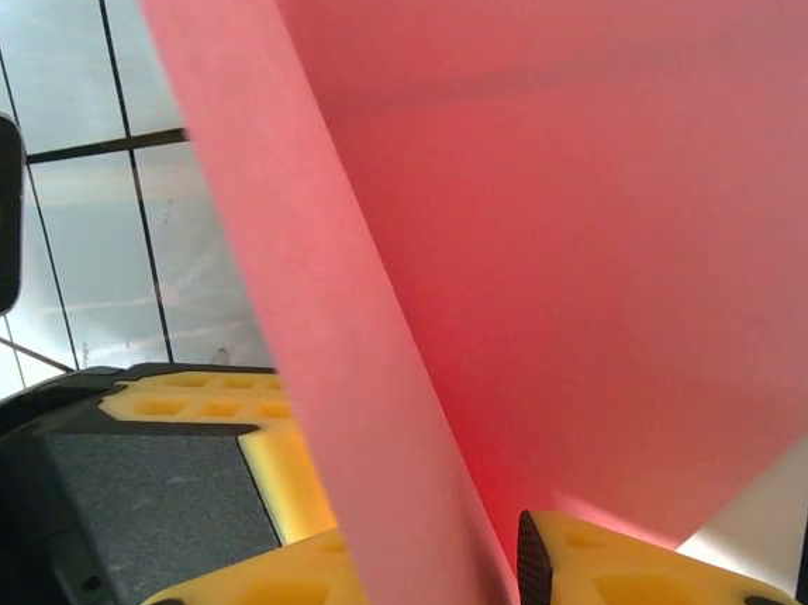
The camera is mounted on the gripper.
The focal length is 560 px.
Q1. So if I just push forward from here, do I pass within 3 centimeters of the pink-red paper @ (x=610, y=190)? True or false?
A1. False.

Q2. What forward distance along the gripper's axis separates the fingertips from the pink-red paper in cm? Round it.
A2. 2 centimeters.

